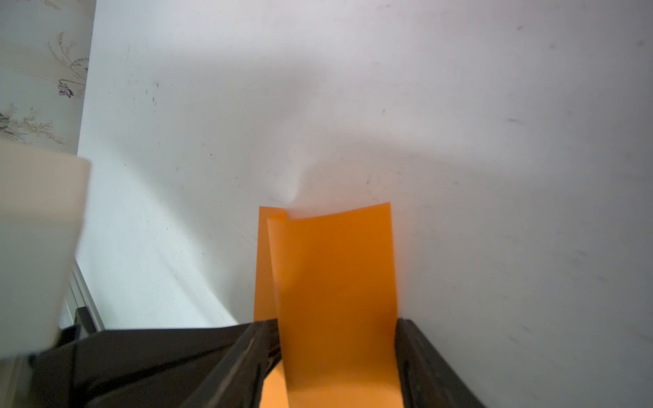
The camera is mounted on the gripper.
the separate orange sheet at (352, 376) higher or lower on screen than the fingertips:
lower
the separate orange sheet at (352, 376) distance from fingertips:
0.016 m
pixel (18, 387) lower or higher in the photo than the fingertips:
lower
